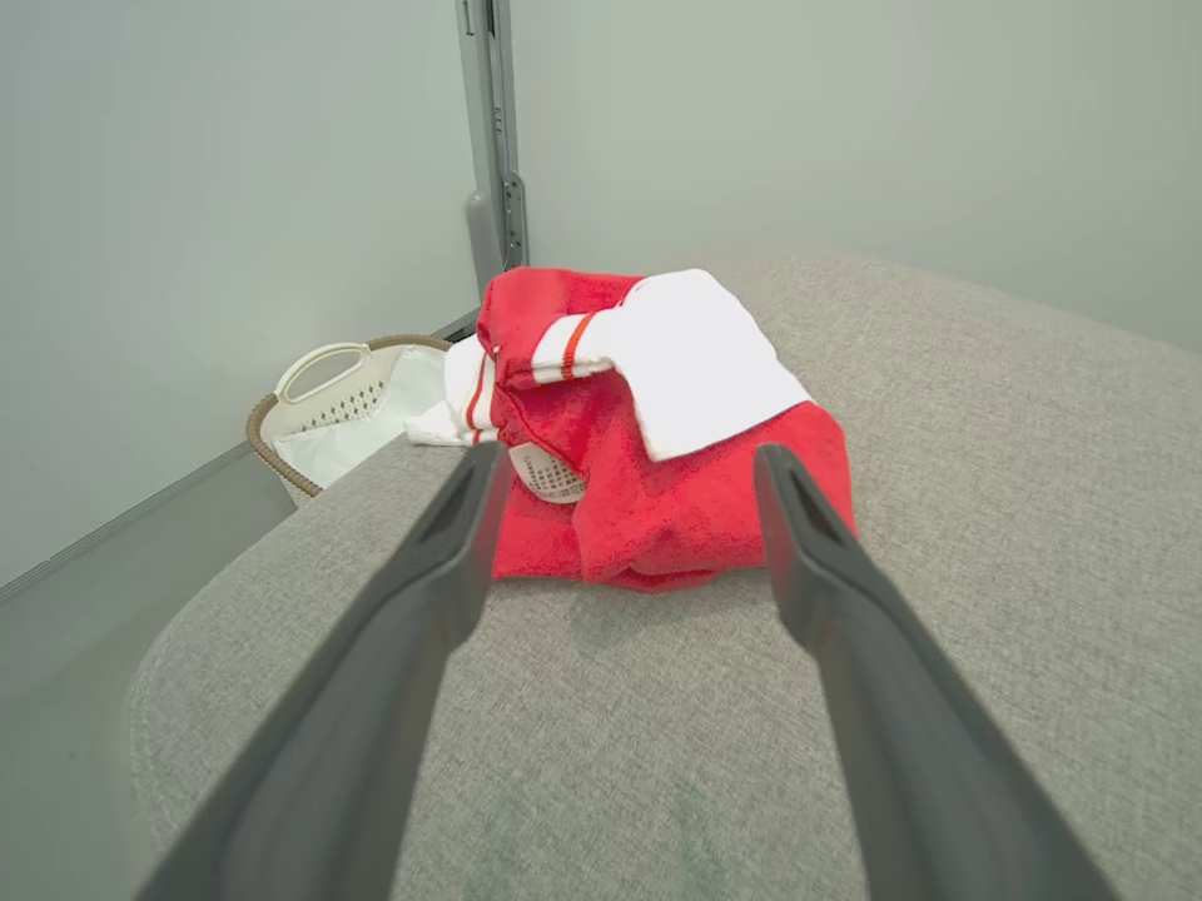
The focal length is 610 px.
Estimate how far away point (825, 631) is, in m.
0.078
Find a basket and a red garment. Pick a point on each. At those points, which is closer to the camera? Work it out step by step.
Basket: pixel (341, 402), depth ≈ 69.4 cm
Red garment: pixel (657, 529), depth ≈ 17.9 cm
Comparison: 17.9 < 69.4
Closer to the camera: red garment
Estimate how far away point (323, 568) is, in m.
0.228
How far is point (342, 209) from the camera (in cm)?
65.8
